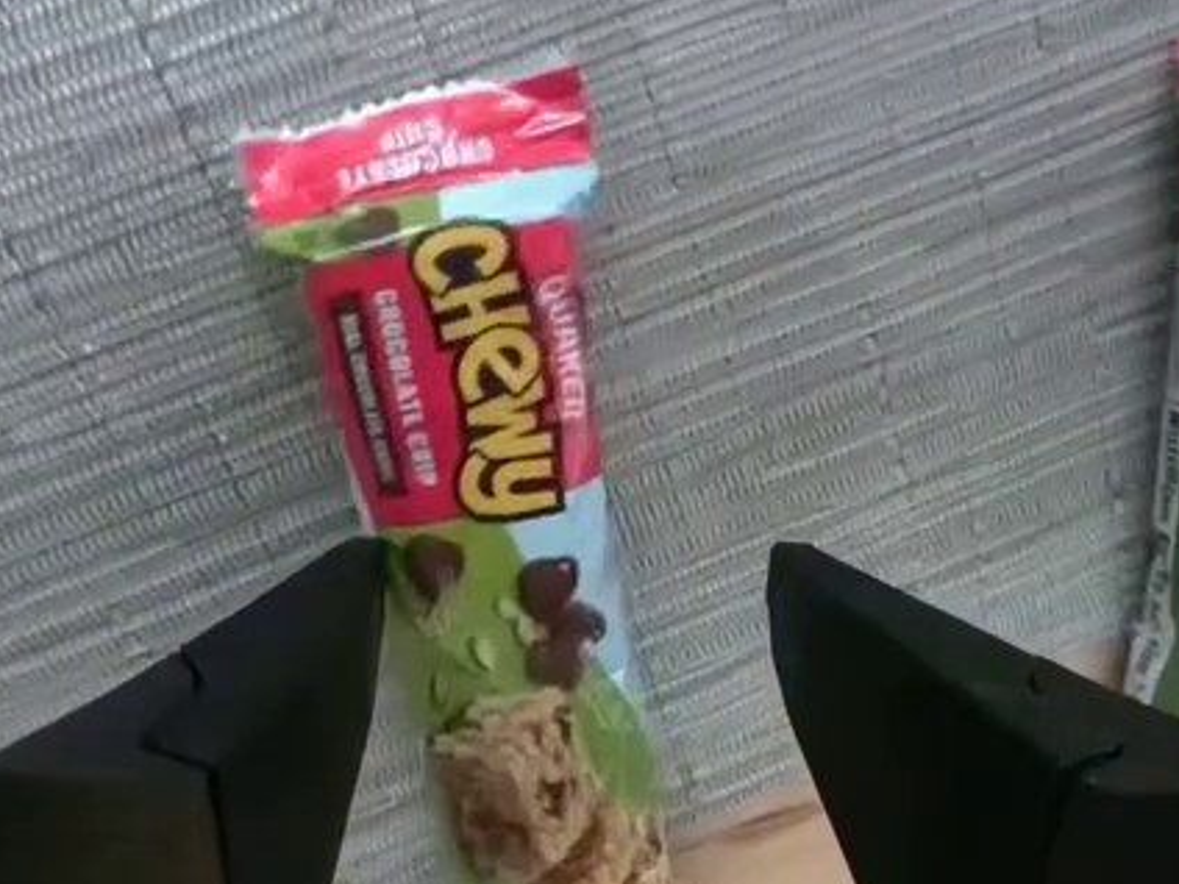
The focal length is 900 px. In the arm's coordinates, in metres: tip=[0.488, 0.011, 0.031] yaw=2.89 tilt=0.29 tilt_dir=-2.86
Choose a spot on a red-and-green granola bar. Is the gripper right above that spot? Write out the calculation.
Red-and-green granola bar: pixel (468, 521)
Where the gripper would land: (590, 590)
Gap right in the image ~ -0.016 m
Gap up in the image ~ 0.013 m
Image right, in the arm's axes = (cos(yaw), sin(yaw)) = (cos(2.89), sin(2.89)) = (-0.969, 0.249)
Image up, in the arm's axes = (-sin(yaw), cos(yaw)) = (-0.249, -0.969)
Move = gap right * image right + gap up * image up = -0.016 * (-0.969, 0.249) + 0.013 * (-0.249, -0.969) = (0.012, -0.017) m
Goal = tip + move = (0.488, 0.011) + (0.012, -0.017) = (0.500, -0.006) m
Length of the move = sqrt(0.012**2 + (-0.017)**2) = 0.021 m
Lined up (within 0.02 m)? 0.021 >= 0.02, so no
